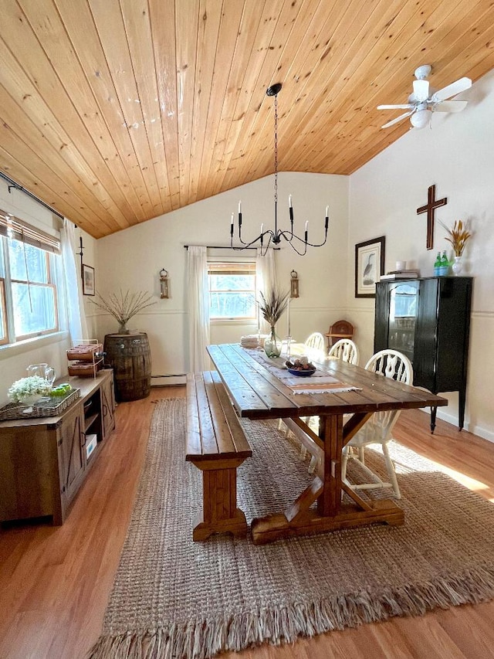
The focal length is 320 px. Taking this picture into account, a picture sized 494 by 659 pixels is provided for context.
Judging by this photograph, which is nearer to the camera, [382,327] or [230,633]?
[230,633]

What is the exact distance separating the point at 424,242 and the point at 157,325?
353 centimetres

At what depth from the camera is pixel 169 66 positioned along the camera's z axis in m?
1.67

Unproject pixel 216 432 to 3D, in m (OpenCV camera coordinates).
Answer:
(-0.18, 0.60, 1.89)

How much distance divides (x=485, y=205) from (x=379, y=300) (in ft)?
4.33

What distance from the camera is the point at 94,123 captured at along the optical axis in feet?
6.20

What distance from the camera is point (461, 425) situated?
3082 millimetres

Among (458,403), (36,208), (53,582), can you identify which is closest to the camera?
(53,582)

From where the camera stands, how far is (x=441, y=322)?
2947mm

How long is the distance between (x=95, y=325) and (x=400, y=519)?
3884mm

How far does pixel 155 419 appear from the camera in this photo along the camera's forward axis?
337 centimetres

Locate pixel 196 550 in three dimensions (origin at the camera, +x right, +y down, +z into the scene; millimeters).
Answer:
(-254, 1107, 1612)

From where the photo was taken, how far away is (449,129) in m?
3.15

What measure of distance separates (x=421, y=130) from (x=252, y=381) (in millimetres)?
3450

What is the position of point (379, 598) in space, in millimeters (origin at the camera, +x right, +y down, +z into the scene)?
(545, 1106, 1323)

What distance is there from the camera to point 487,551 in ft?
5.16

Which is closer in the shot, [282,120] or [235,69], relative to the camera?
[235,69]

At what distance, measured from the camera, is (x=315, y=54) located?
2.09m

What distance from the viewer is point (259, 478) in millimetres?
2244

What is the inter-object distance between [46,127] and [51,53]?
19.6 inches

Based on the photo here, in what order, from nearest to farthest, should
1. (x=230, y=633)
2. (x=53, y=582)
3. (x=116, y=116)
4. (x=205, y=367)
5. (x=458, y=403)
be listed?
(x=230, y=633) < (x=53, y=582) < (x=116, y=116) < (x=458, y=403) < (x=205, y=367)

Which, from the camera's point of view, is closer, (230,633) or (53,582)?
(230,633)

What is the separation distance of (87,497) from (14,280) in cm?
161
